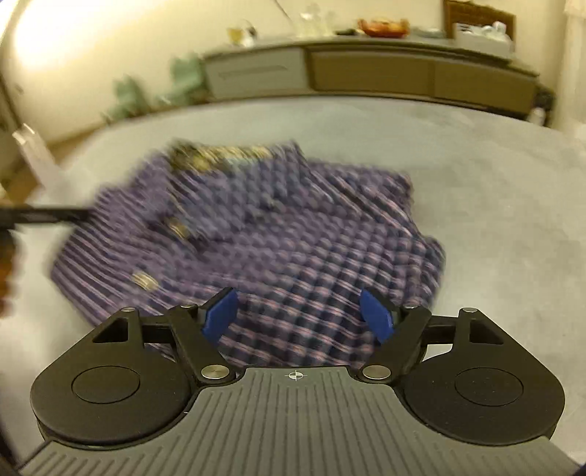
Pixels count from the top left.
Q: Estimate the distance from the camera to the point at column 443, row 77. Give it in m.
A: 0.923 meters
Q: How far is it from the point at column 111, row 153 over to the point at column 475, row 239? Give it in m.
A: 0.603 meters
Q: From where this photo was taken, how far away is the point at column 304, row 391? Give it in m.
A: 0.056 meters
Q: What distance is the point at column 475, row 239 from the camera at? Give it in m.
A: 0.190 meters
